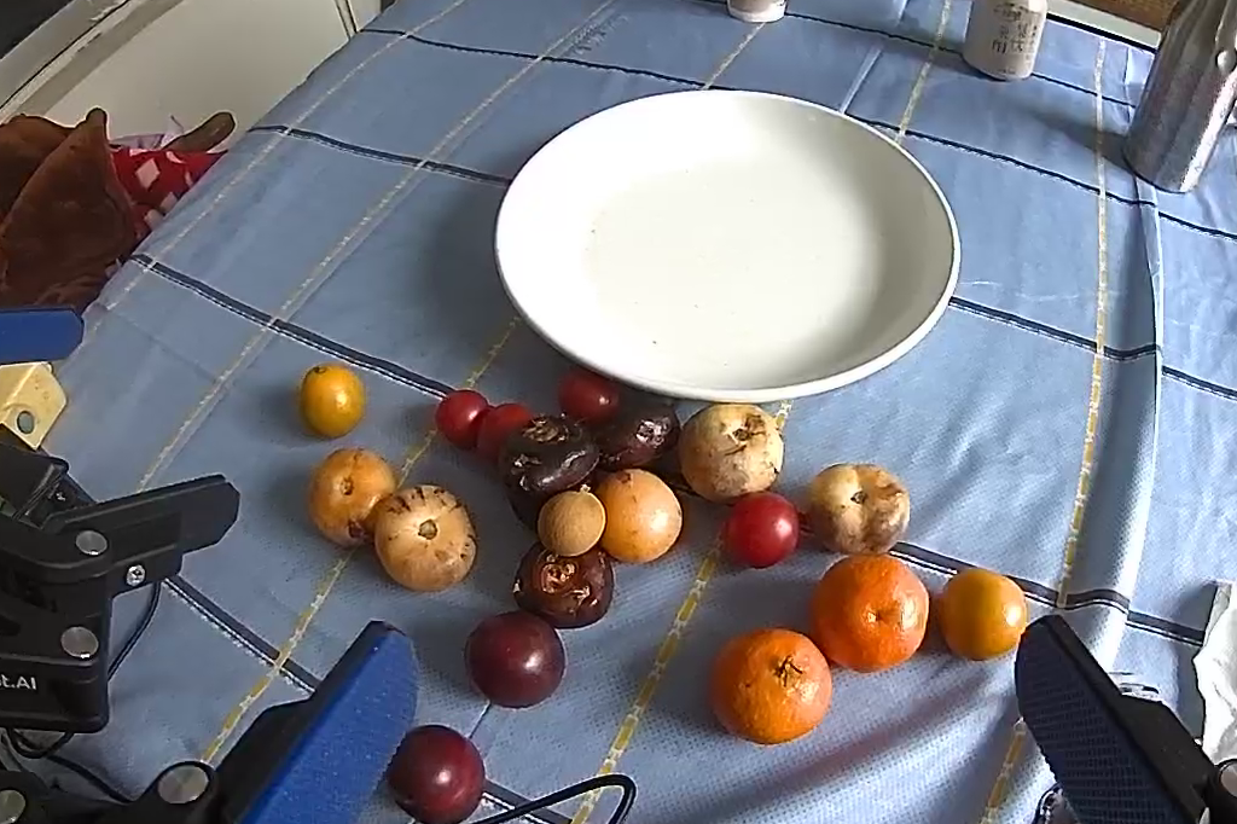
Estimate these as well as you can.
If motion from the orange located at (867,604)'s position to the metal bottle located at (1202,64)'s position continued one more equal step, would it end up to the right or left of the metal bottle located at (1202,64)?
right
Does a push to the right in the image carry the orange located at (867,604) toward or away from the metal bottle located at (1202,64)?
toward
